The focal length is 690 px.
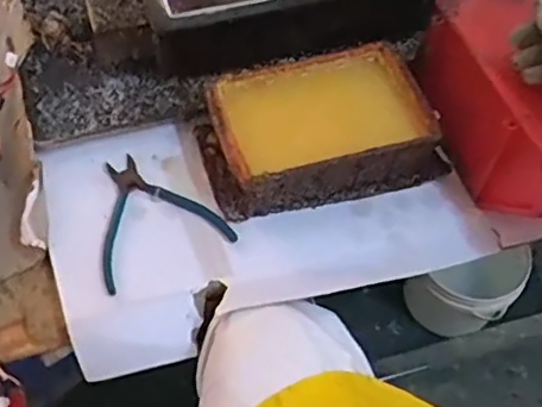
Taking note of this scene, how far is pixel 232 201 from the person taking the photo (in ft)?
2.167

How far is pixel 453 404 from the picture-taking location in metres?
1.382

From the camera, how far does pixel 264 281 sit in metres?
0.628

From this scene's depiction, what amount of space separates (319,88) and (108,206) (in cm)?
23.8

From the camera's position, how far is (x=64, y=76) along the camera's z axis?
74.9 centimetres

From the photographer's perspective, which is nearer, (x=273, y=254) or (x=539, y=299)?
(x=273, y=254)

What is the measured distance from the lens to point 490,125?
0.622 meters

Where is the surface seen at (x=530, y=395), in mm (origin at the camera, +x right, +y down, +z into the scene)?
(523, 387, 1402)

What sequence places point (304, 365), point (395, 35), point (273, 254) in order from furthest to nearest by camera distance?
point (395, 35) → point (273, 254) → point (304, 365)

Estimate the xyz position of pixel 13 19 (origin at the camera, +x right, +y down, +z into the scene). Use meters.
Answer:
(-0.277, -0.197, 0.729)

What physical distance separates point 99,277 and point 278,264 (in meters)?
0.164

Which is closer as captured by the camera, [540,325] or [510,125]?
[510,125]

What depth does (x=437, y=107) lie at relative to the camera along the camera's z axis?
66.5 cm

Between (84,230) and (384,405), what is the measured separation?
1.024ft

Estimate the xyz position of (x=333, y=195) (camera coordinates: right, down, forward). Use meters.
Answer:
(0.061, -0.008, 0.674)

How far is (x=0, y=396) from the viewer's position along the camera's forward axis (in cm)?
58.4

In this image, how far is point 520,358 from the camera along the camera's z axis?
1446 millimetres

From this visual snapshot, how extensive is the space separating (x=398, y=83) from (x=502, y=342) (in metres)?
0.794

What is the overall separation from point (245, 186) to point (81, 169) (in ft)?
0.575

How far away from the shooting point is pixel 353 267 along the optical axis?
63.7 centimetres

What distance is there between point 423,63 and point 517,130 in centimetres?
12.3

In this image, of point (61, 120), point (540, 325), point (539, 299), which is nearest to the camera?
point (61, 120)
